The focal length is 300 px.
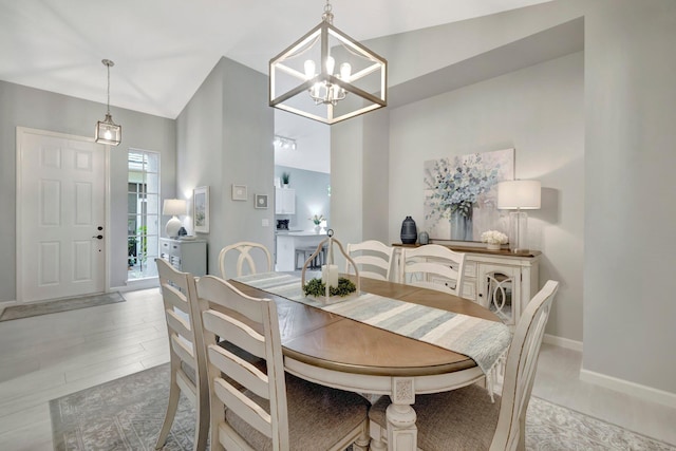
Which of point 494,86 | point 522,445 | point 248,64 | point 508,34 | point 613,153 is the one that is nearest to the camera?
point 522,445

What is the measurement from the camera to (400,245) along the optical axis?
340cm

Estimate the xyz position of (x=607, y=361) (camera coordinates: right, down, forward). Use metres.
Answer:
(1.88, 0.95, 2.12)

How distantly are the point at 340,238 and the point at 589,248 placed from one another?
240 cm

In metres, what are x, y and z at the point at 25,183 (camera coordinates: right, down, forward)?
(-4.08, -0.55, 3.97)

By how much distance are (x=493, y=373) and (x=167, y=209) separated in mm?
4800

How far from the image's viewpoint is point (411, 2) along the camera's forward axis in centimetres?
272

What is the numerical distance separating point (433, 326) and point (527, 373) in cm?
33

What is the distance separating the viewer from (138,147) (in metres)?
4.87

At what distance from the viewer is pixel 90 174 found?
4.46m

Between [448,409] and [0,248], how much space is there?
535 cm

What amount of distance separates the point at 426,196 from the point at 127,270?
15.3 ft

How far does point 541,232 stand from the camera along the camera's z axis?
288 cm

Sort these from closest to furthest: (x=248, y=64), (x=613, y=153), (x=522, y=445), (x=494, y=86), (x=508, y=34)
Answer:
(x=522, y=445), (x=613, y=153), (x=508, y=34), (x=494, y=86), (x=248, y=64)

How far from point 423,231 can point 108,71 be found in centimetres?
452

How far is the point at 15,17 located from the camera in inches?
116

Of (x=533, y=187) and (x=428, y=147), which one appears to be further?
(x=428, y=147)

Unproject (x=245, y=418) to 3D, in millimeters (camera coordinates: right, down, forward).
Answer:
(-304, 637, 999)

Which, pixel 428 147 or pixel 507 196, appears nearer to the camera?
pixel 507 196

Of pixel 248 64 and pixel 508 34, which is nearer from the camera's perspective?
pixel 508 34

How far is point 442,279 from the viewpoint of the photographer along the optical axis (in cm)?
266

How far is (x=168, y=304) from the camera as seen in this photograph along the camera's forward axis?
4.69 feet

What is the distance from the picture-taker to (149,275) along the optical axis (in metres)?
5.12
